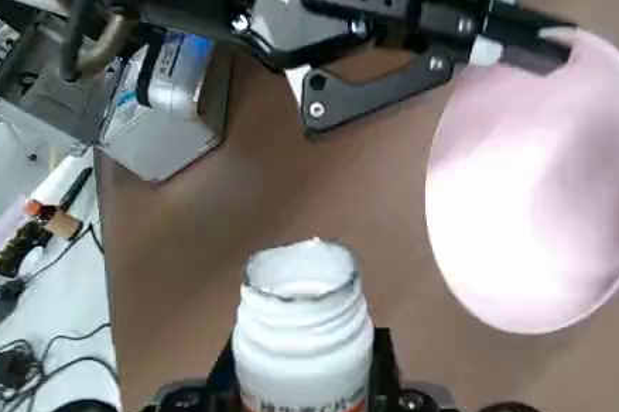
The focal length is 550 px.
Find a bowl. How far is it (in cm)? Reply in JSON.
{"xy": [561, 205], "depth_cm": 23.5}
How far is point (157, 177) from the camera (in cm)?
89.4
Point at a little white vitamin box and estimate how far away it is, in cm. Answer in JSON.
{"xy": [303, 374], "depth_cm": 11.8}
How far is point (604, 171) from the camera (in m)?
0.226
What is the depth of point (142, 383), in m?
0.634
